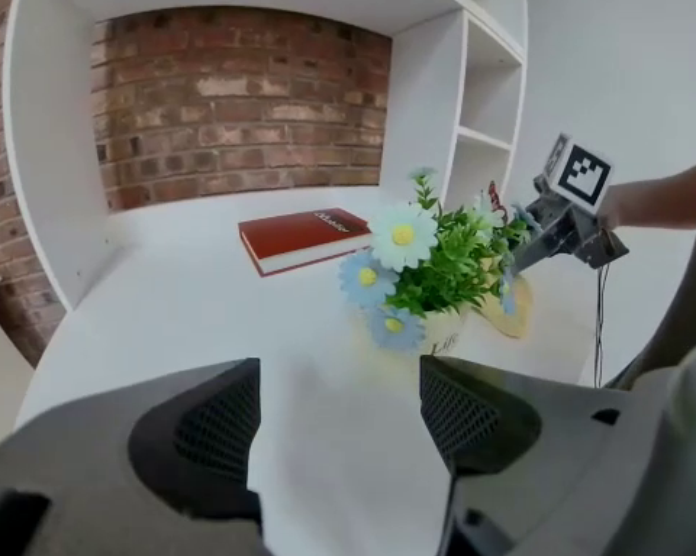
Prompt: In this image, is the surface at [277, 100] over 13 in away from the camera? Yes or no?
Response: Yes

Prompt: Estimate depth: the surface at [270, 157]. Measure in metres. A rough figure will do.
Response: 0.50

